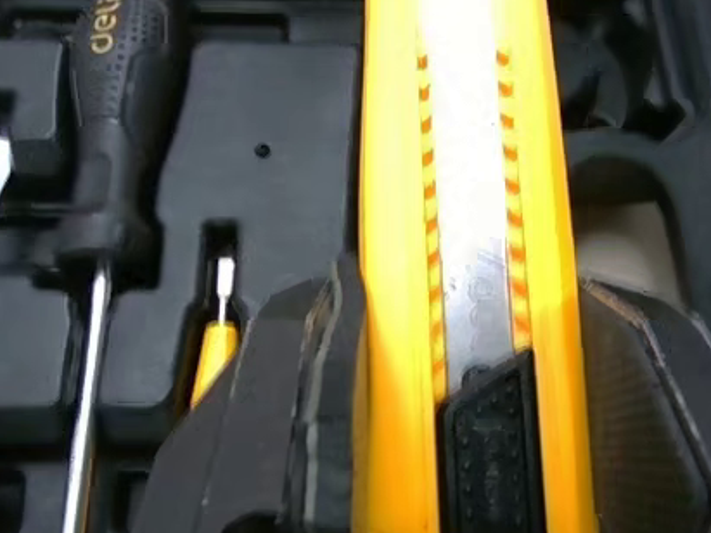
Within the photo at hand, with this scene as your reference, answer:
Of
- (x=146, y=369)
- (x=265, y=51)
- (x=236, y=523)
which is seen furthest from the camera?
(x=265, y=51)

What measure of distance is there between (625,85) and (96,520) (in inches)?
5.82

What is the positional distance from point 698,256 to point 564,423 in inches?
2.71

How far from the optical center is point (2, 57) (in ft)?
0.521

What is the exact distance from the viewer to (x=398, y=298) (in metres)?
0.088

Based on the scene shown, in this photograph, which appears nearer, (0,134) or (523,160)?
(523,160)

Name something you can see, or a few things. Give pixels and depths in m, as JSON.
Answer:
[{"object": "knife", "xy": [466, 251], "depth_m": 0.096}]

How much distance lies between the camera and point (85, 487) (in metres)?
0.120

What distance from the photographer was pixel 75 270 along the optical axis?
0.139 metres

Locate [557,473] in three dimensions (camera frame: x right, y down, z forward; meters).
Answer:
(0.025, 0.025, 0.080)

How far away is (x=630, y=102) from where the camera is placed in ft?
0.515

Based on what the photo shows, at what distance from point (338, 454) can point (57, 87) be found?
126 mm

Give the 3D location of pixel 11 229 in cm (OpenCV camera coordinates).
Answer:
(-7.0, -0.7, 14.7)

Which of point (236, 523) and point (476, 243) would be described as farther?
point (476, 243)

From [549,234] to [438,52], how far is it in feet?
0.118

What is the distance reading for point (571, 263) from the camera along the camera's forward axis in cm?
9.0

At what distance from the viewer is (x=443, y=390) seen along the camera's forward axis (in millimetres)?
87

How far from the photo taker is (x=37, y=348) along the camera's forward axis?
12.9 centimetres
